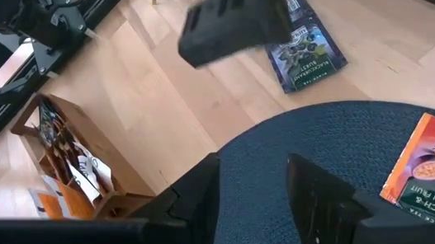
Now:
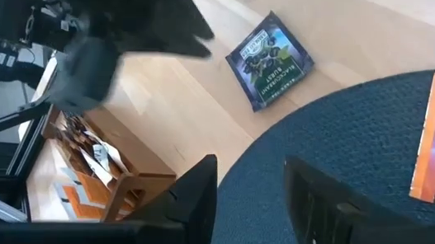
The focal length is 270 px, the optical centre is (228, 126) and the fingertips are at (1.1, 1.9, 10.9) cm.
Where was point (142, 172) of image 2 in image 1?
[128, 192]
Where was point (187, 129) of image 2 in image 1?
[175, 156]
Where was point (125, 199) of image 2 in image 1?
[106, 217]
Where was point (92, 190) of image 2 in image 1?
[73, 203]
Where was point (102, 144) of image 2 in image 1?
[88, 156]
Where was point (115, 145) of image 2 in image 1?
[101, 159]
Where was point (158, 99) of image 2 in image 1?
[148, 119]
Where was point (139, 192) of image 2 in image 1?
[119, 210]
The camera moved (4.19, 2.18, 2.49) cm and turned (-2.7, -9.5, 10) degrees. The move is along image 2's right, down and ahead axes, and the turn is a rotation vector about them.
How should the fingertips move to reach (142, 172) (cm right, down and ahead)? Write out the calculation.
In image 1: (128, 192)
Lens distortion: small
Without the rotation = (128, 192) rotated by (2.7, 9.5, -10) degrees = (188, 188)
Shift in x = 188 - 142 = 46 px
Pixels from centre = 188 - 228 = -40 px
Depth = (focal length * move right - pixels from centre * move ahead) / shift = (270 * 4.19 - (-40) * 2.49) / 46 = (1131.3 - (-99.6)) / 46 = 1230.9 / 46 = 26.8 cm
Right of the camera = (x - centre x) * depth / focal length = (142 - 228) * 26.8 / 270 = -8.5 cm
Down from the camera = (y - centre y) * depth / focal length = (172 - 126) * 26.8 / 270 = 4.6 cm
From the fingertips = (right, down, depth) - fingertips = (-8.5, 4.6, 26.8) - (1.1, 1.9, 10.9) = (-9.6, 2.7, 15.9) cm
Is that point where the fingertips would close? no
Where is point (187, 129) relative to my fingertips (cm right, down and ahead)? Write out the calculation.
In image 1: (175, 156)
Lens distortion: small
Without the rotation = (175, 156) rotated by (2.7, 9.5, -10) degrees = (225, 148)
Shift in x = 225 - 187 = 38 px
Pixels from centre = 225 - 228 = -3 px
Depth = (focal length * move right - pixels from centre * move ahead) / shift = (270 * 4.19 - (-3) * 2.49) / 38 = (1131.3 - (-7.47)) / 38 = 1138.77 / 38 = 30.0 cm
Right of the camera = (x - centre x) * depth / focal length = (187 - 228) * 30.0 / 270 = -4.6 cm
Down from the camera = (y - centre y) * depth / focal length = (129 - 126) * 30.0 / 270 = 0.3 cm
From the fingertips = (right, down, depth) - fingertips = (-4.6, 0.3, 30.0) - (1.1, 1.9, 10.9) = (-5.7, -1.6, 19.1) cm
Is that point where the fingertips would close? no
